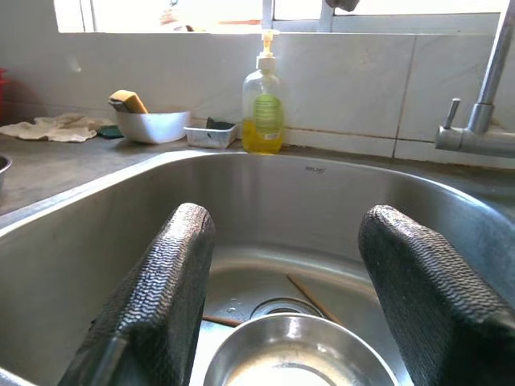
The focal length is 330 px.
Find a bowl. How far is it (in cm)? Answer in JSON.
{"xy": [298, 350], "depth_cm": 33.6}
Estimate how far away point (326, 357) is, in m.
0.33
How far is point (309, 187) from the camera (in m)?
0.54
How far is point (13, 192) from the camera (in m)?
0.35
